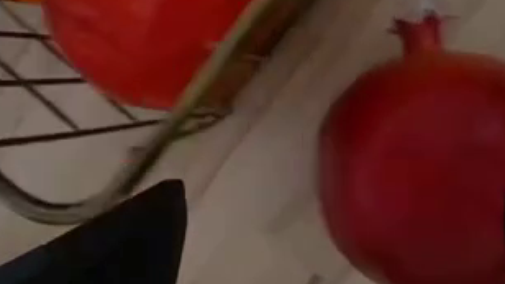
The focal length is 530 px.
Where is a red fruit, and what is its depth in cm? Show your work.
Pixel: (440, 128)
Endpoints: (368, 276), (504, 63)
Size in pixels = sqrt((504 - 368)**2 + (276 - 63)**2) = 253 px
Physical size ~ 7.5 cm
Distance from the camera = focal length * physical size / size in pixels = 530 * 7.5 / 253 = 15.7 cm
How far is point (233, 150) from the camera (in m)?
0.229
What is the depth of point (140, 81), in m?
0.145
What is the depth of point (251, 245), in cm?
22.7
